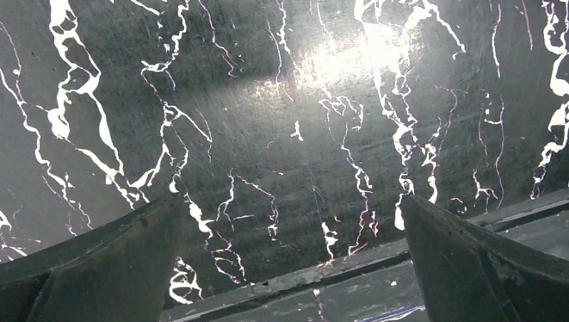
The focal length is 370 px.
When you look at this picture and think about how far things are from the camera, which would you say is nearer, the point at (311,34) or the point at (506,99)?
the point at (311,34)
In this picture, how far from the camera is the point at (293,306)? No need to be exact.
~358 millimetres
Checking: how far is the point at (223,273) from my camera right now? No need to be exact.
~325 millimetres
